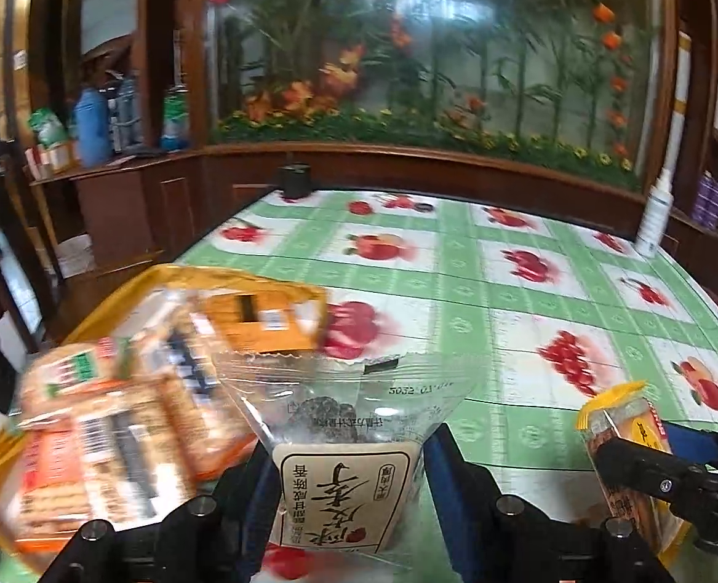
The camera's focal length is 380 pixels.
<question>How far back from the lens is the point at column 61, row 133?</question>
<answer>Somewhere near 51.4 in.</answer>
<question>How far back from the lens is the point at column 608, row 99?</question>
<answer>Somewhere near 42.2 in.</answer>
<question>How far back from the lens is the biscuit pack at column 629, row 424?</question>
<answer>Somewhere near 5.6 in.</answer>
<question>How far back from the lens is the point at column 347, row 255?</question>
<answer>Somewhere near 18.2 in.</answer>
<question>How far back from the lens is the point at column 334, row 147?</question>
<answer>Somewhere near 49.5 in.</answer>
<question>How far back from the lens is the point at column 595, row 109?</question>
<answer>Somewhere near 43.6 in.</answer>
